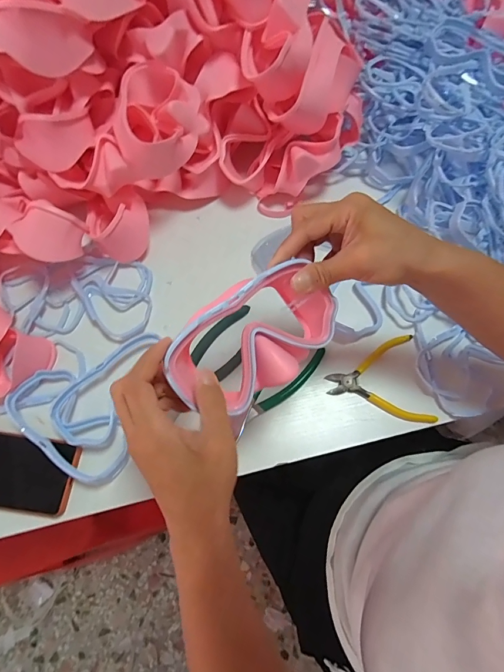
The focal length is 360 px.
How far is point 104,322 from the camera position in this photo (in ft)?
1.501

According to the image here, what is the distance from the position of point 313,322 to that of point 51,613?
3.995ft

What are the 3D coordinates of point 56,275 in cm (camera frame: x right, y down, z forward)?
(-25.8, -7.9, 47.9)

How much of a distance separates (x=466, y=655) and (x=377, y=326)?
0.322 meters

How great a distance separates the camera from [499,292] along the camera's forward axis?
0.977 ft

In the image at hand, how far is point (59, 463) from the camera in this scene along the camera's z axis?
1.248 ft

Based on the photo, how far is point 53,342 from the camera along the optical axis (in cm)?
45.6

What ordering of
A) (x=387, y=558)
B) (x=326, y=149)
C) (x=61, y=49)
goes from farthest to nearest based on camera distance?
1. (x=326, y=149)
2. (x=61, y=49)
3. (x=387, y=558)

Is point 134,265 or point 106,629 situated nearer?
point 134,265

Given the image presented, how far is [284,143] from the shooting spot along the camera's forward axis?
498mm

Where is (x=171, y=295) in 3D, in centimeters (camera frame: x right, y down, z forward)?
(-10.7, -5.3, 48.2)

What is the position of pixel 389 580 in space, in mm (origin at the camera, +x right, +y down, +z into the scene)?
(105, 187, 278)

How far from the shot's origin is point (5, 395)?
16.31 inches

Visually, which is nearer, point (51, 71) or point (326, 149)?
point (51, 71)

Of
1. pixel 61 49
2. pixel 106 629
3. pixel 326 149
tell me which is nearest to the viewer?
pixel 61 49

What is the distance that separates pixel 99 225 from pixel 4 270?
0.137 metres

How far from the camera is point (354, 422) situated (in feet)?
1.402

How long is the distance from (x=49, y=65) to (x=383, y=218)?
0.395 meters

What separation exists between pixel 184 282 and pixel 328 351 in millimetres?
212

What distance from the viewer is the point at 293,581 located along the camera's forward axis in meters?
0.537

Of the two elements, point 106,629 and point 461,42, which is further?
point 106,629

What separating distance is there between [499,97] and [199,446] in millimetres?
581

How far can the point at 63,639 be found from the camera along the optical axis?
0.997 m
